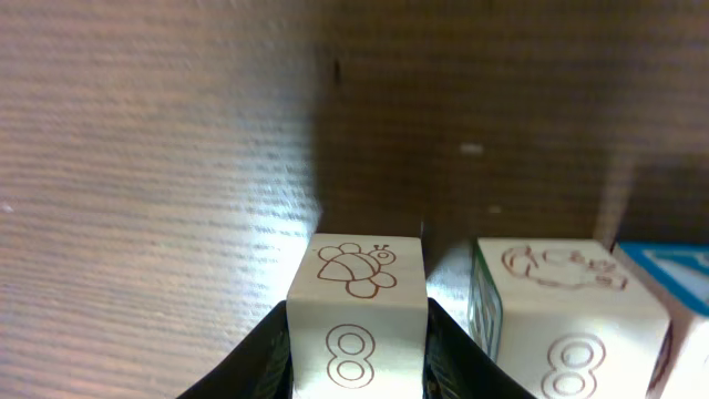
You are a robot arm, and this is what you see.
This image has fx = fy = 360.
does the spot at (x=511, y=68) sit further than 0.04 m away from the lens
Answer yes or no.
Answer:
Yes.
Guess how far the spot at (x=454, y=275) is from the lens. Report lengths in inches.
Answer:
Approx. 4.0 in.
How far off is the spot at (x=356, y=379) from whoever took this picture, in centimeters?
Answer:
Approx. 8.1 cm.
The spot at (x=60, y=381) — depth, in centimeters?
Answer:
Approx. 14.4 cm.
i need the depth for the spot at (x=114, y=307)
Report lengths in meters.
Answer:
Approx. 0.125 m.
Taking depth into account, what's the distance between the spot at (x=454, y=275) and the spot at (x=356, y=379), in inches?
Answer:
Approx. 1.6 in.
